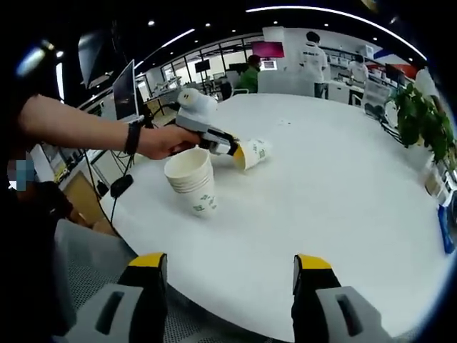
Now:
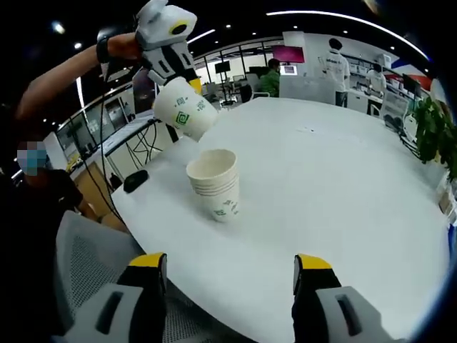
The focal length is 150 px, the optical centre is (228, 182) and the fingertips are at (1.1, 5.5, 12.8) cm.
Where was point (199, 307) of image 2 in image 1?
[198, 305]
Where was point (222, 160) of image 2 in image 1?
[196, 157]
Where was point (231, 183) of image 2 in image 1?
[206, 178]
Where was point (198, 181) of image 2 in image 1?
[175, 180]
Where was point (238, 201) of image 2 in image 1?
[214, 195]
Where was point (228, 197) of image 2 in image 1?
[204, 192]
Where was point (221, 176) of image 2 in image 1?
[195, 173]
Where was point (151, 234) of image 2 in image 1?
[140, 235]
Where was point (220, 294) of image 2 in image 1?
[215, 289]
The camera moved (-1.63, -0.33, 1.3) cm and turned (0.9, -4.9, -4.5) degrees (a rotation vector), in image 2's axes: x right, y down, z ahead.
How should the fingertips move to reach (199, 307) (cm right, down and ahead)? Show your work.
Match in image 1: (198, 305)
Lens distortion: too large to triangulate
Estimated depth ≈ 16.0 cm
Right of the camera ≈ -4.3 cm
Down from the camera ≈ 18.3 cm
From the fingertips = (right, down, depth) - fingertips = (-4.3, 18.3, 16.0) - (1.1, 5.5, 12.8) = (-5.4, 12.8, 3.2) cm
Between the fingers? no
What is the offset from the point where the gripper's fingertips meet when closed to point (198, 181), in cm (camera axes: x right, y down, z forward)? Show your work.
Match in image 1: (175, 180)
Lens distortion: small
Without the rotation = (175, 180) rotated by (-0.9, 4.9, 4.5) degrees = (189, 179)
Parallax in x = 189 - 198 = -9 px, too small to triangulate
Estimated depth ≈ 20.2 cm
Right of the camera = (x - centre x) × depth / focal length = (198 - 228) × 20.2 / 150 = -4.0 cm
Down from the camera = (y - centre y) × depth / focal length = (181 - 182) × 20.2 / 150 = -0.1 cm
From the fingertips = (right, down, depth) - fingertips = (-4.0, -0.1, 20.2) - (1.1, 5.5, 12.8) = (-5.1, -5.6, 7.4) cm
Between the fingers? no
